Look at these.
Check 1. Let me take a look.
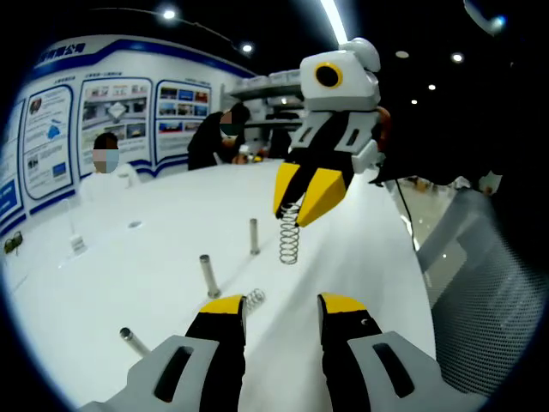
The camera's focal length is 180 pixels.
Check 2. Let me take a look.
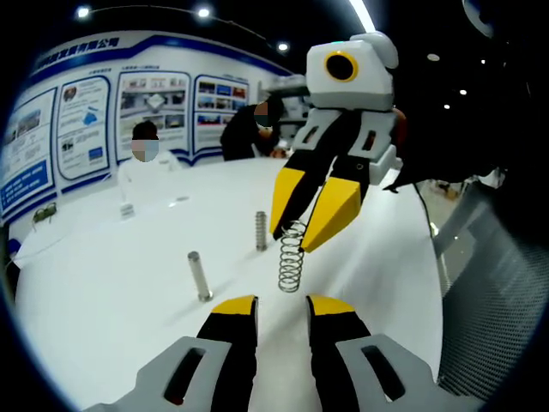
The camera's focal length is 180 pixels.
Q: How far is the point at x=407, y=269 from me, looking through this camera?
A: 0.209m
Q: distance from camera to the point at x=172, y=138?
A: 1.775m
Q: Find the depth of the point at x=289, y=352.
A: 0.118m
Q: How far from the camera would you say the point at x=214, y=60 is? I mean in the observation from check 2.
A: 1.725m
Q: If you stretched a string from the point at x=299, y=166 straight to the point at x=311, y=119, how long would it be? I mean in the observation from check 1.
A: 0.070m
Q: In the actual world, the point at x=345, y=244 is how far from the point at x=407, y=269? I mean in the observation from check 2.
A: 0.113m
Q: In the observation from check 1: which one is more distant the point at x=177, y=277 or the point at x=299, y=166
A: the point at x=177, y=277
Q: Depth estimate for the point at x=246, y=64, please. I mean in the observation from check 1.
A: 2.545m
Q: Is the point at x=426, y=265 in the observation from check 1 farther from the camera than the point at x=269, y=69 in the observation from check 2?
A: no
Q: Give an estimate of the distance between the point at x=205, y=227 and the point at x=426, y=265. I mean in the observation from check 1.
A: 0.452m
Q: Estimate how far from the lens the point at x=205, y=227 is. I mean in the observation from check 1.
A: 0.363m
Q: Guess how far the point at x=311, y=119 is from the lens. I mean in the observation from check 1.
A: 0.175m
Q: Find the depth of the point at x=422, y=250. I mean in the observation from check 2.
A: 0.250m
